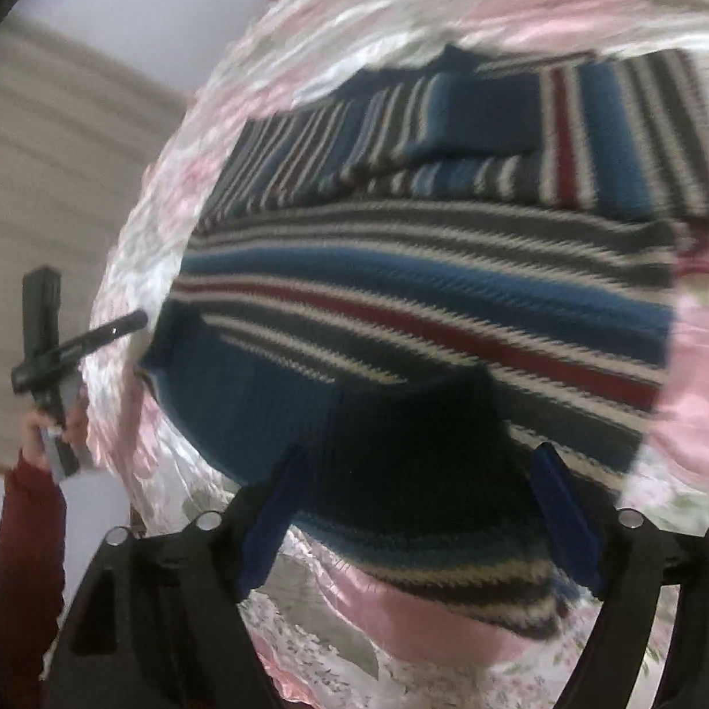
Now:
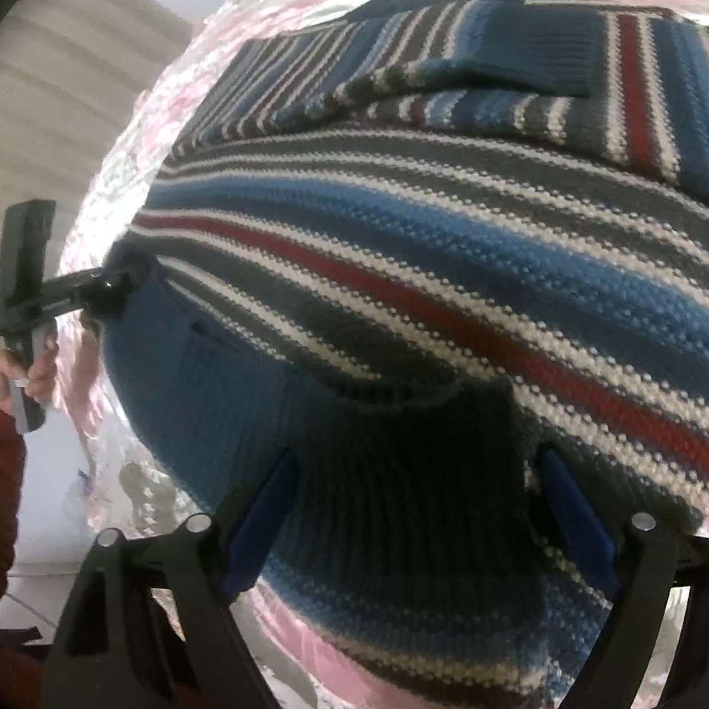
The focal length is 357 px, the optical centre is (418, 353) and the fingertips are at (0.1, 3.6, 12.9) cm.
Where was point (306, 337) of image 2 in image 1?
[349, 363]
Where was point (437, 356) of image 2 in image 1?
[444, 360]
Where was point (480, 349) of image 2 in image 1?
[470, 351]
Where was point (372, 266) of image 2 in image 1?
[392, 307]
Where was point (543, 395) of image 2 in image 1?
[513, 371]
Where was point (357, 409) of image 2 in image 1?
[389, 401]
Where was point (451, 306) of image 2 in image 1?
[450, 325]
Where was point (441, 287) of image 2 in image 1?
[442, 314]
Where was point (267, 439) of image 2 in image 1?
[327, 444]
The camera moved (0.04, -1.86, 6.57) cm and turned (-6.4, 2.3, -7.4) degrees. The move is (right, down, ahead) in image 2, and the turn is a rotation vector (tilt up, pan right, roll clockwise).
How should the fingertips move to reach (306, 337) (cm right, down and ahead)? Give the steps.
Match in image 1: (349, 363)
Lens distortion: too large to triangulate
Estimated depth: about 16.3 cm
Right of the camera: about -5.3 cm
Down from the camera: about -0.8 cm
From the fingertips = (right, down, depth) - fingertips = (-5.3, -0.8, 16.3) - (0.1, 3.6, 12.9) = (-5.4, -4.4, 3.4) cm
Between the fingers? no
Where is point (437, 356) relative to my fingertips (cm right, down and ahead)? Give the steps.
Match in image 1: (444, 360)
Lens distortion: small
With the camera's turn undone = (444, 360) rotated by (6.4, -2.3, 7.4) degrees = (431, 323)
Parallax in y = 323 - 356 = -33 px
Pixels from centre = 323 - 353 = -30 px
Depth = (focal length * move down - pixels from centre * move ahead) / parallax = (357 * (-1.86) - (-30) * 6.57) / (-33) = (-664.02 - (-197.1)) / (-33) = -466.92 / (-33) = 14.1 cm
Right of the camera = (x - centre x) * depth / focal length = (437 - 418) * 14.1 / 357 = 0.8 cm
Down from the camera = (y - centre y) * depth / focal length = (356 - 353) * 14.1 / 357 = 0.1 cm
From the fingertips = (right, down, depth) - fingertips = (0.8, 0.1, 14.1) - (0.1, 3.6, 12.9) = (0.7, -3.5, 1.2) cm
Between the fingers? no
